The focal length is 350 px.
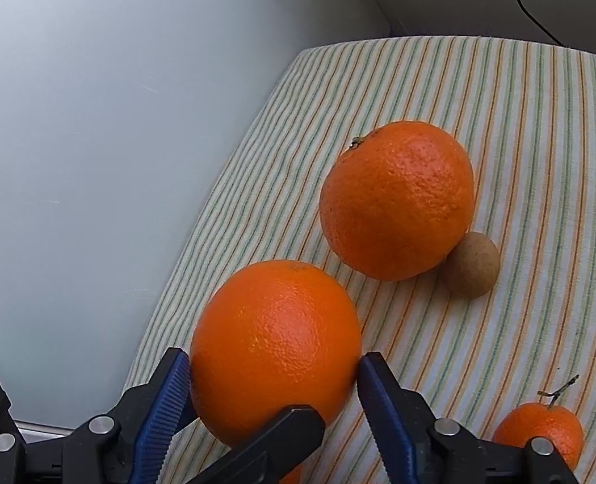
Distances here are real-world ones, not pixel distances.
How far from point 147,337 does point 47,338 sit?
71 mm

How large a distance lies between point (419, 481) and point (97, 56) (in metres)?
0.253

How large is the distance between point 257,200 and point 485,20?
1.062ft

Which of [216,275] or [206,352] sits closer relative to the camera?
[206,352]

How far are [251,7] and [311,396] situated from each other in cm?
28.5

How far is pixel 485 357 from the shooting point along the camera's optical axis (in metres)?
0.101

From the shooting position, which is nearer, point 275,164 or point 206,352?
point 206,352

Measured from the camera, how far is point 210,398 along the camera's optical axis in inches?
3.93

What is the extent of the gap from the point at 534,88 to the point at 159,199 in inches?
9.24

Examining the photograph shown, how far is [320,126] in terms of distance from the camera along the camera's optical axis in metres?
0.195

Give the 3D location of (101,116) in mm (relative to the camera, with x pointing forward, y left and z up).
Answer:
(184, 120, 81)

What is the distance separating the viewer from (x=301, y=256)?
0.536 feet

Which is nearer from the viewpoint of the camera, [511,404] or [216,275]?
[511,404]

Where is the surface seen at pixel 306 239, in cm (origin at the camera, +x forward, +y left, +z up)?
(16.6, -0.4, 0.1)

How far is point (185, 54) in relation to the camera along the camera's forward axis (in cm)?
21.5

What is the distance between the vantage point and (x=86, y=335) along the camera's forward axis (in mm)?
200

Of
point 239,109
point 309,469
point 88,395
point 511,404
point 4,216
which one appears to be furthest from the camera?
point 239,109

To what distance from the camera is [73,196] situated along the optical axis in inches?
7.14

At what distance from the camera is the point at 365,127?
175mm

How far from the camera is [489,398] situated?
0.309ft

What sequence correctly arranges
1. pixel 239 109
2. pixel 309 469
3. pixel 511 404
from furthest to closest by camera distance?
1. pixel 239 109
2. pixel 309 469
3. pixel 511 404

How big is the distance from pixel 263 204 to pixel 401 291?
9.6 cm

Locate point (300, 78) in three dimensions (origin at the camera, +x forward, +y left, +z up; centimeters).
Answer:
(22.8, -0.4, 11.6)
